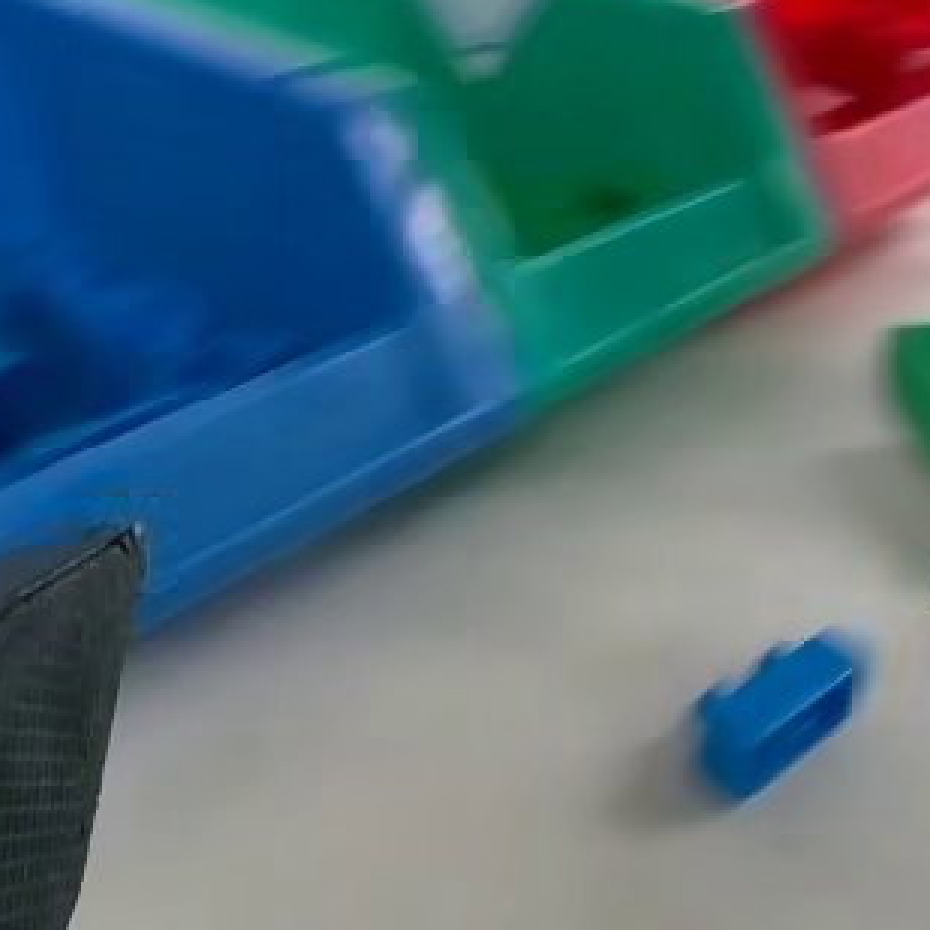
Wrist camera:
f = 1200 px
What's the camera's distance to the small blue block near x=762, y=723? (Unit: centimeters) Roughly 18.3 centimeters from the viewpoint.
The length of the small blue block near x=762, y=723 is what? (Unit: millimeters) It comes to about 32 millimeters.
